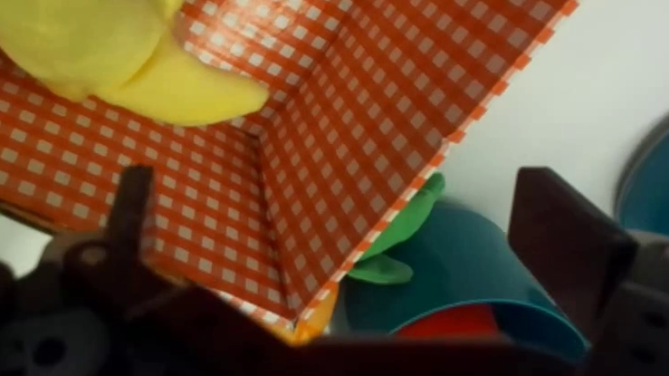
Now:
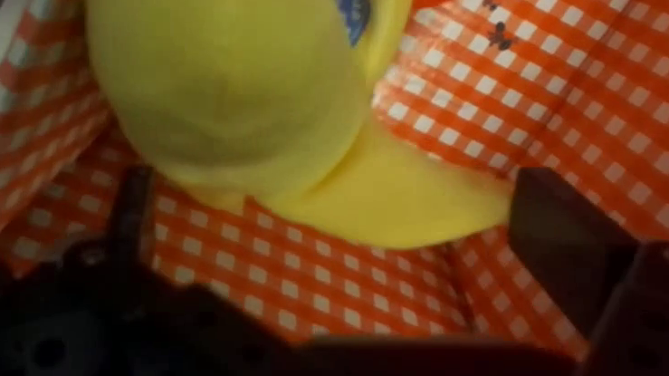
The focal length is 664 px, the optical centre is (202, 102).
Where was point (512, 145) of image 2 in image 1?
[302, 68]
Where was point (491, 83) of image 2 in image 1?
[285, 20]
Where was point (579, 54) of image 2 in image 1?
[347, 2]
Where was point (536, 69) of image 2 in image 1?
[317, 11]
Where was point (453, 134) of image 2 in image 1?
[258, 57]
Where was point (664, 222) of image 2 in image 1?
[370, 115]
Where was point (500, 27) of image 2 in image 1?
out of view
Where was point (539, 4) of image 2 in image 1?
out of view
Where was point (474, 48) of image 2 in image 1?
out of view
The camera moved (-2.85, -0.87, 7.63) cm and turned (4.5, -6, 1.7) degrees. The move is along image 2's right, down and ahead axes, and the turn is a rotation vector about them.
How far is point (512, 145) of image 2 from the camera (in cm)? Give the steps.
Match in image 1: (302, 68)
Lens distortion: small
Without the rotation = (302, 68) rotated by (-4.5, 6, -1.7) degrees = (374, 116)
Shift in x = 374 − 512 = -138 px
Pixels from centre = 374 − 202 = 172 px
Depth = (focal length × move right − pixels from centre × move ahead) ÷ shift = (664 × (-2.85) − 172 × 7.63) ÷ (-138) = (-1892.4 − 1312.36) ÷ (-138) = -3204.76 ÷ (-138) = 23.2 cm
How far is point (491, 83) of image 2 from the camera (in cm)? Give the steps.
Match in image 1: (285, 20)
Lens distortion: small
Without the rotation = (285, 20) rotated by (-4.5, 6, -1.7) degrees = (354, 68)
Shift in x = 354 − 491 = -137 px
Pixels from centre = 354 − 202 = 152 px
Depth = (focal length × move right − pixels from centre × move ahead) ÷ shift = (664 × (-2.85) − 152 × 7.63) ÷ (-137) = (-1892.4 − 1159.76) ÷ (-137) = -3052.16 ÷ (-137) = 22.3 cm
